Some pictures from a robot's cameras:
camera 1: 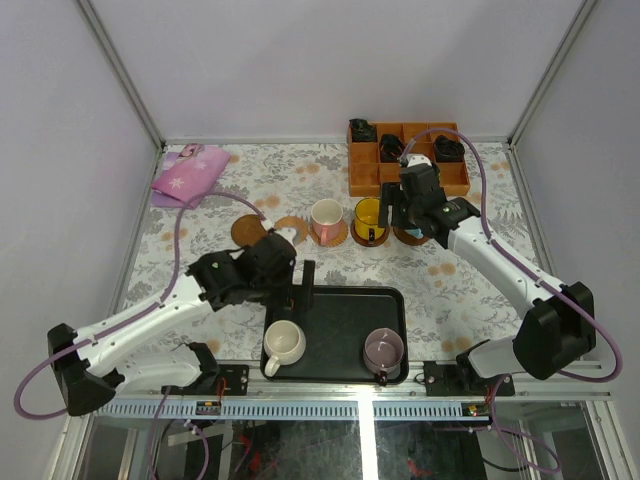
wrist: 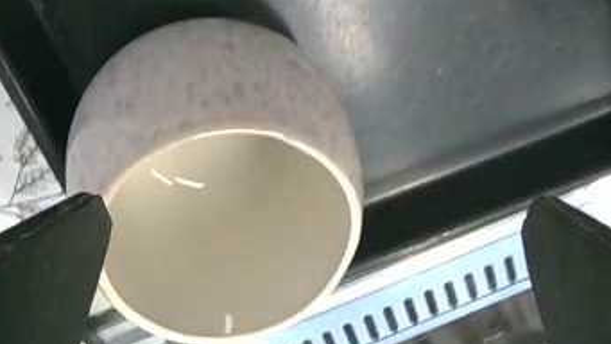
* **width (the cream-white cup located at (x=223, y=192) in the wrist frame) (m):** 0.10
